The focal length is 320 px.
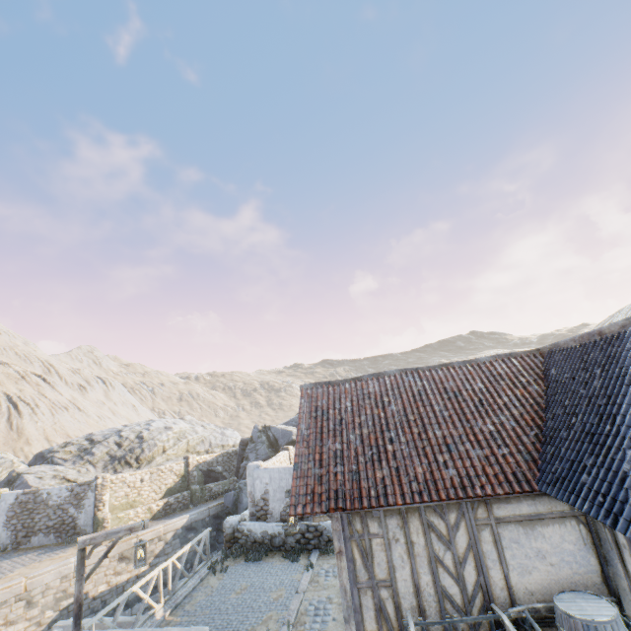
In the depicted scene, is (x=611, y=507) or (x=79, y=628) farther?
(x=79, y=628)

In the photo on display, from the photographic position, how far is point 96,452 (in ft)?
87.2

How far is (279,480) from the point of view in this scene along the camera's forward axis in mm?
13820

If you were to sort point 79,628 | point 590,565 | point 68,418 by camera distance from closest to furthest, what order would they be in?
1. point 590,565
2. point 79,628
3. point 68,418

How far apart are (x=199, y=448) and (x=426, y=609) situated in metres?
28.7

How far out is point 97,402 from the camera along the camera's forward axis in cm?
7206

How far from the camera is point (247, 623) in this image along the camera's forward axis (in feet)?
27.6

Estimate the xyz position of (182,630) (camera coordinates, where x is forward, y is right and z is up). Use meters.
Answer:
(6.60, -2.77, -6.59)

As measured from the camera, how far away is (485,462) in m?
7.23

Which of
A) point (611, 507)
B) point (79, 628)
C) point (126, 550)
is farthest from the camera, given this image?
point (126, 550)

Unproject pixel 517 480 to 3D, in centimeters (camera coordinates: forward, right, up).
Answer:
(676, 432, -354)

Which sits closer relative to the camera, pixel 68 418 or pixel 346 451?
pixel 346 451

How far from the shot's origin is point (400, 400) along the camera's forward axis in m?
9.43

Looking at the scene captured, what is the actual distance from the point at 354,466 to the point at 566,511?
4404 millimetres

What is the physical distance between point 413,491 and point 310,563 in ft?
21.1

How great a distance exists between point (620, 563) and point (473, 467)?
265 centimetres

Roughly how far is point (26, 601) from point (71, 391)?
66.8 m

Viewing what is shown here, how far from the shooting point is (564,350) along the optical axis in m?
8.56

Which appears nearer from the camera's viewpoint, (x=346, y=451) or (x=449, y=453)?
(x=449, y=453)

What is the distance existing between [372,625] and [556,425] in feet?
19.2

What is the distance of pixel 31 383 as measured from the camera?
5656 cm

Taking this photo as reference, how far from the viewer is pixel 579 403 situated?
683cm

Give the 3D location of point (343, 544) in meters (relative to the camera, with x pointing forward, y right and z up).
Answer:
(6.98, 0.62, -5.07)
